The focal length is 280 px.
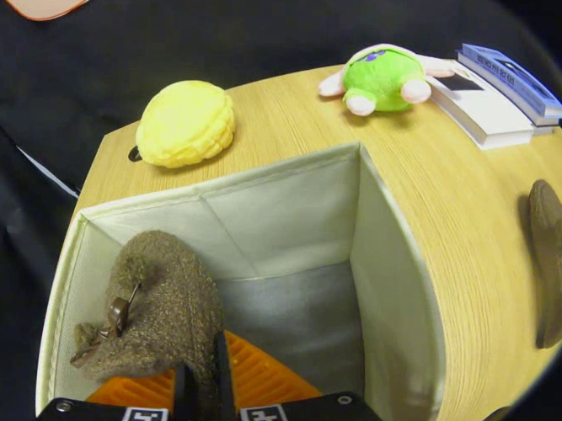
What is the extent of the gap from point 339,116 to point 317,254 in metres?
0.283

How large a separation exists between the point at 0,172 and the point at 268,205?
781 mm

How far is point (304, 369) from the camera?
20.6 centimetres

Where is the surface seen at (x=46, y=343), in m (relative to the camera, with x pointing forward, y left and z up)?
(0.090, 0.118, -0.084)

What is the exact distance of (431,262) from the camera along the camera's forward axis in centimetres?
25.7

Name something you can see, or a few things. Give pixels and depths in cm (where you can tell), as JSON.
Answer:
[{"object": "brown shoe", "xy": [157, 312], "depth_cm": 10.8}, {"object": "storage box", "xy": [393, 279]}, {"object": "desk", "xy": [462, 194]}]

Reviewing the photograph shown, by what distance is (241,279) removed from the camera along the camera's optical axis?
0.261 metres

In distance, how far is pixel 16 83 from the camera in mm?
393

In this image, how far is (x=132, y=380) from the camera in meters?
0.073

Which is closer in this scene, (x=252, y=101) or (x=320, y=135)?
(x=320, y=135)

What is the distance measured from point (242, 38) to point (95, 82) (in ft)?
1.237

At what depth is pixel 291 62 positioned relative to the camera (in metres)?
0.567

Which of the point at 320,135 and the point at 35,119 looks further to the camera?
the point at 35,119

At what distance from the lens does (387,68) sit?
0.996ft

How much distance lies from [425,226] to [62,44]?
2.636 feet

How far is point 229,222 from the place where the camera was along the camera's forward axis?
181 mm

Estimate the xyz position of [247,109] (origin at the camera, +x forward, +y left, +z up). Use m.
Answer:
(0.471, 0.051, 0.212)

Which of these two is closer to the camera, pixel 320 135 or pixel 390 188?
pixel 390 188
